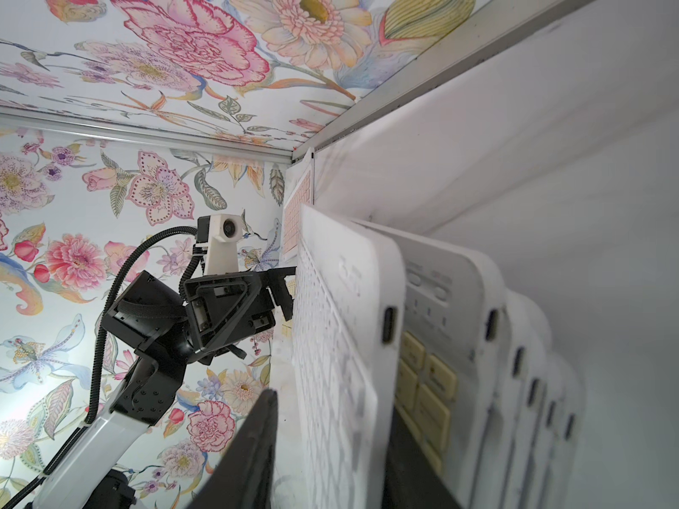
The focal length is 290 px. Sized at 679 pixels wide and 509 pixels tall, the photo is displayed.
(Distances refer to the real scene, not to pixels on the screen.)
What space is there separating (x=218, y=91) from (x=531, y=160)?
39.0 centimetres

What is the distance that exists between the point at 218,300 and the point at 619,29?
278 millimetres

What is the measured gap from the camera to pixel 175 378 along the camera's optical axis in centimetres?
33.6

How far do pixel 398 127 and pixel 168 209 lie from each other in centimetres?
66.6

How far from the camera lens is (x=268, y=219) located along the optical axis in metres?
0.76

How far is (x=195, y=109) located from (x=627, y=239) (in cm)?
54.5

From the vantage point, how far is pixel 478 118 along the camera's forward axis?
13.9 centimetres

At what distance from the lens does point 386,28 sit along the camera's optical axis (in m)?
0.20

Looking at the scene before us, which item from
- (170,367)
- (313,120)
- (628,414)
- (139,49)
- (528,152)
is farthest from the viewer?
(313,120)

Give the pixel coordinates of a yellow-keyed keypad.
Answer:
(426, 384)

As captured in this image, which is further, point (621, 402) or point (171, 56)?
point (171, 56)

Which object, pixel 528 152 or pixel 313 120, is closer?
pixel 528 152

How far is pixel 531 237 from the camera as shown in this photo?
112 millimetres

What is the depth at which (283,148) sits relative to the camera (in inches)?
27.03

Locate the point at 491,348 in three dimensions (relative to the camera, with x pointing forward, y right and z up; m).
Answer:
(0.083, 0.042, -0.024)

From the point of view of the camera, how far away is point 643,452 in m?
0.08

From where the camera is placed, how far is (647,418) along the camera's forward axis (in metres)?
0.08

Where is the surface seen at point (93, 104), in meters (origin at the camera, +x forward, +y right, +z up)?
(0.476, -0.446, 0.253)
